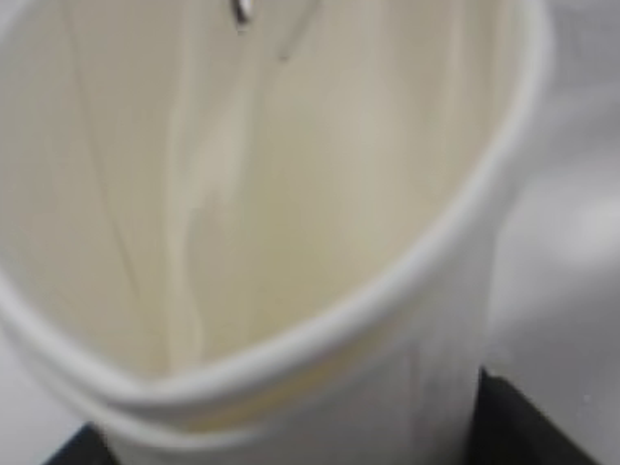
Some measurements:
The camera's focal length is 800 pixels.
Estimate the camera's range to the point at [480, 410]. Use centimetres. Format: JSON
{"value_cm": 10.5}
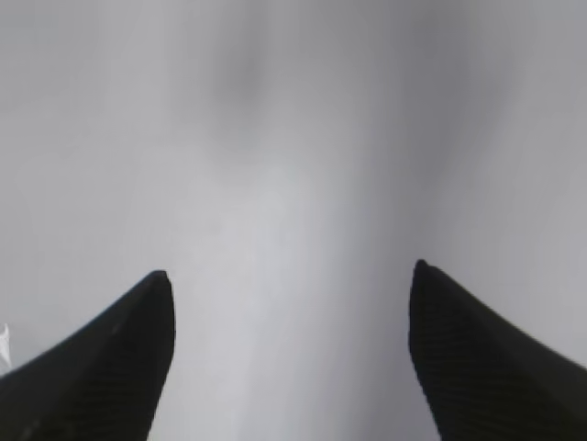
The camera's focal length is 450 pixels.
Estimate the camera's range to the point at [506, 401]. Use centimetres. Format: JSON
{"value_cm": 7.2}
